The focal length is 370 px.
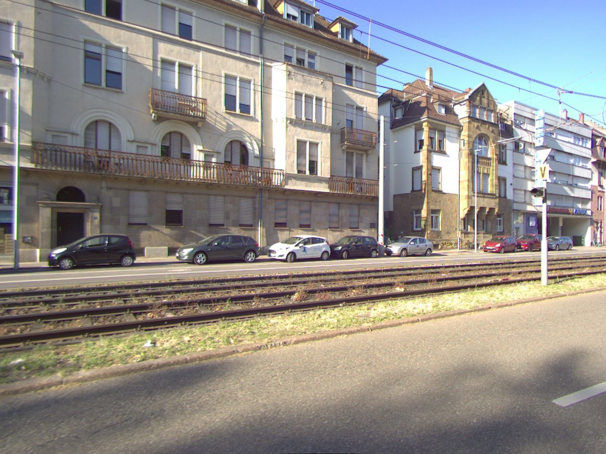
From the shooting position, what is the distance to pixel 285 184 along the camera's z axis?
25.8 metres

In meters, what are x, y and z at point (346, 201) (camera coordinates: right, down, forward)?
(3.47, -1.95, 29.31)

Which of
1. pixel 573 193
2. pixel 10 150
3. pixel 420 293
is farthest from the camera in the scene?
pixel 573 193

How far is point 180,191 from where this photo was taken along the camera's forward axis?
23157 mm

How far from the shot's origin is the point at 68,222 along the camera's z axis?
2136 cm

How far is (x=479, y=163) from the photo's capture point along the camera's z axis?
121 ft

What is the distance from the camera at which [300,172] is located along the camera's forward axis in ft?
86.6

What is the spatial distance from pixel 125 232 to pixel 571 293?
68.6 ft

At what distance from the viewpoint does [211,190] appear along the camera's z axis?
78.7 ft

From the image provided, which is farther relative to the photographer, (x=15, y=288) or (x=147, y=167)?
(x=147, y=167)

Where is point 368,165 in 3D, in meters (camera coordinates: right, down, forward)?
(5.44, -4.85, 30.50)

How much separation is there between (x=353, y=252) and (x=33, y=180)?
18.4 m

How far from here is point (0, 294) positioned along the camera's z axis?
8786 millimetres

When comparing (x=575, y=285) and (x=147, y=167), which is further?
(x=147, y=167)

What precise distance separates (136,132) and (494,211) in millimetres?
35229

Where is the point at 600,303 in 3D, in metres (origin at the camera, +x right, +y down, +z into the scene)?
(6.15, 1.52, 7.37)

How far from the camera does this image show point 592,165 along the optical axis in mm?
51969

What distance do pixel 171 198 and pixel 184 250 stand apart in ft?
17.3

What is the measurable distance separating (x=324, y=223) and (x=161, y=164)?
11931mm

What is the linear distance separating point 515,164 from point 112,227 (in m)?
41.4

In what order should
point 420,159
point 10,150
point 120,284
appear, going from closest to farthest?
point 120,284
point 10,150
point 420,159

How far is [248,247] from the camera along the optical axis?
20654 millimetres

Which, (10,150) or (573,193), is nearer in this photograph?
(10,150)
